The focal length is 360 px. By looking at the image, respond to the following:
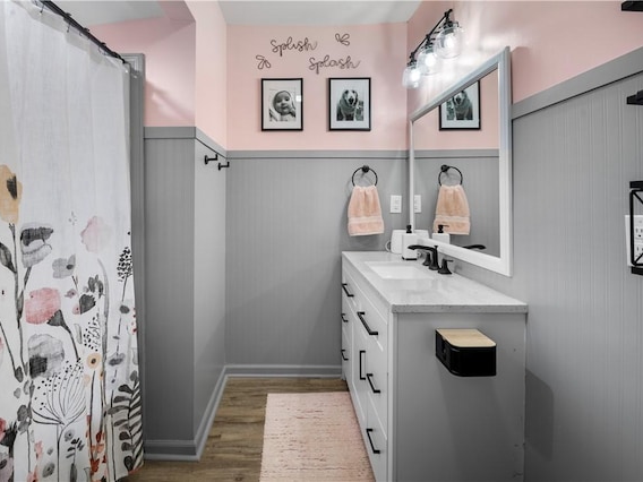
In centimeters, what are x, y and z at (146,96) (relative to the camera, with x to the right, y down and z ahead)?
(-87, -72, 174)

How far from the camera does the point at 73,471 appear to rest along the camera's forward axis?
1.27 metres

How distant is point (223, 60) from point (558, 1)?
6.52 feet

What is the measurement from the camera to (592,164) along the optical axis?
106cm

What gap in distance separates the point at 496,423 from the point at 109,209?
1695 mm

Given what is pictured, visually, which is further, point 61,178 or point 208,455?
point 208,455

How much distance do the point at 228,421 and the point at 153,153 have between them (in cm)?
157

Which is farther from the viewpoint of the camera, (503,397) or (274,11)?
(274,11)

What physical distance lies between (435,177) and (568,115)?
1008 mm

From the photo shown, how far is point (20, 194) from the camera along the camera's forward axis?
1.01 m

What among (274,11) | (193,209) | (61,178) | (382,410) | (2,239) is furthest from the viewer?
(274,11)

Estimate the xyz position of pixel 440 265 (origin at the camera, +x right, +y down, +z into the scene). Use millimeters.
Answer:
(669, 136, 2052)

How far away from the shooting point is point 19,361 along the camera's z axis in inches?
39.3

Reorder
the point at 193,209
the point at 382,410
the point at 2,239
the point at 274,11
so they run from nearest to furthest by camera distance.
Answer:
the point at 2,239 → the point at 382,410 → the point at 193,209 → the point at 274,11

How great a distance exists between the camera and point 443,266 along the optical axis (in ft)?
6.28

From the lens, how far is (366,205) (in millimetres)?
2577

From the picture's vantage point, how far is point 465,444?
1.29 m

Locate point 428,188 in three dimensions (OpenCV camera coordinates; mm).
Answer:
(655, -325, 2239)

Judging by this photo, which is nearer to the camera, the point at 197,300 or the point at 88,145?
the point at 88,145

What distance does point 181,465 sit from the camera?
68.5 inches

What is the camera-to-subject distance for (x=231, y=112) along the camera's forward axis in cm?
260

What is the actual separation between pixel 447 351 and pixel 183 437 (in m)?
1.41

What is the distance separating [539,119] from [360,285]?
3.45ft
